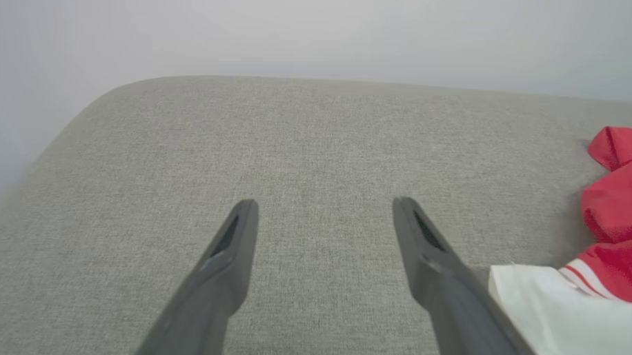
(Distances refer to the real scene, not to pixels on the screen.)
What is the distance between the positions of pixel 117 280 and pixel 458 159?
0.878 ft

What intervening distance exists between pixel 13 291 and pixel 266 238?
0.164 meters

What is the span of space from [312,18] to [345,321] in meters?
0.420

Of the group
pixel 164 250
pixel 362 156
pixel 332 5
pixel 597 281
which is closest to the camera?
pixel 597 281

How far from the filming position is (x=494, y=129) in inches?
12.26

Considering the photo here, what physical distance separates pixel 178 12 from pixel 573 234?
530 mm

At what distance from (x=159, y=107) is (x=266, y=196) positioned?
0.187 metres

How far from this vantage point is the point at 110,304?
0.694 feet

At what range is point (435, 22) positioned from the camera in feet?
1.562

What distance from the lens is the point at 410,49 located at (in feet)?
1.663

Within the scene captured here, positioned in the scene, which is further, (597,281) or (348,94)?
(348,94)

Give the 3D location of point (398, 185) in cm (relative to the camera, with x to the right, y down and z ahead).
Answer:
(6.5, 0.6, 26.7)

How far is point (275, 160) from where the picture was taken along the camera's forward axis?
11.63 inches

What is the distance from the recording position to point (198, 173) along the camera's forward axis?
287 mm

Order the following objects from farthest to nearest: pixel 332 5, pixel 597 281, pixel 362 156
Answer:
1. pixel 332 5
2. pixel 362 156
3. pixel 597 281

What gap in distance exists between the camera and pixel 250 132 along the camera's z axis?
327 mm

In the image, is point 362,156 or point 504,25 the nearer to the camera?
point 362,156

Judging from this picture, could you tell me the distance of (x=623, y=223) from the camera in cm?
20.5

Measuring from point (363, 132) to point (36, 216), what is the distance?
0.275 m

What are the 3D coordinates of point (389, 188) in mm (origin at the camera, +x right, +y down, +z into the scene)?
(57, 8, 265)

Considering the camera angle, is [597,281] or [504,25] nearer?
[597,281]

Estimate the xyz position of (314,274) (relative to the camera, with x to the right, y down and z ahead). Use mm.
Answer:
(-1, 61, 218)

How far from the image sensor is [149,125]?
342 millimetres
